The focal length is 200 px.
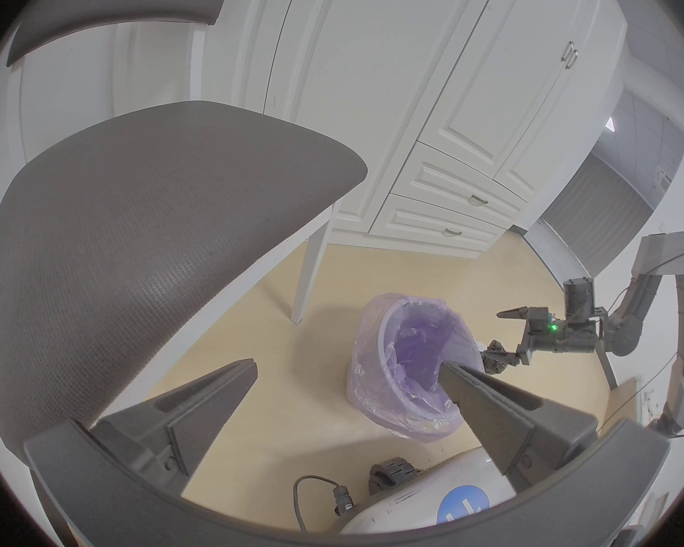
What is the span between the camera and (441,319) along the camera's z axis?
389mm

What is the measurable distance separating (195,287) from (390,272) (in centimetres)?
73.8

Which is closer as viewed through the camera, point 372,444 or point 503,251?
point 372,444

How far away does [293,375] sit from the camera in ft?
1.450

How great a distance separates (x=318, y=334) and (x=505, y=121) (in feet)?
2.851

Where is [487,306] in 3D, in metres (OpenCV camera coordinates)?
(0.700, 0.164, 0.840)

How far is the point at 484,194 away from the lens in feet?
2.169

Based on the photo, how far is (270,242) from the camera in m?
0.111

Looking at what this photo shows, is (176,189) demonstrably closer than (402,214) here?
Yes

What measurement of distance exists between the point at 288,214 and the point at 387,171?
525 mm

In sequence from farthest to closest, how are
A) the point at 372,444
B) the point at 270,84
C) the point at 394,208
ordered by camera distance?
the point at 394,208
the point at 372,444
the point at 270,84

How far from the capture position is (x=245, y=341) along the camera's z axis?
0.452m

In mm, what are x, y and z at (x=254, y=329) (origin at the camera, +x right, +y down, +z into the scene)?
(-219, 141, 476)

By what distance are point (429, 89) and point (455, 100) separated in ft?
0.284

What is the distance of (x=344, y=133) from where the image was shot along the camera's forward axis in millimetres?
434

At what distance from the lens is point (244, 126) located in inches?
7.15

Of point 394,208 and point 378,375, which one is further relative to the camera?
point 394,208

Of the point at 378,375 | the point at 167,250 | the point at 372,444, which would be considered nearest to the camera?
the point at 167,250

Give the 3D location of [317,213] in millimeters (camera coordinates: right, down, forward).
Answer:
(-19, -47, 153)

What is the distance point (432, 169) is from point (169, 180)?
658 millimetres

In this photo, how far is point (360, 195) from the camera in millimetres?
597

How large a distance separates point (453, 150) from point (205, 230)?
68.2cm

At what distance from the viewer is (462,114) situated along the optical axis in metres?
0.409
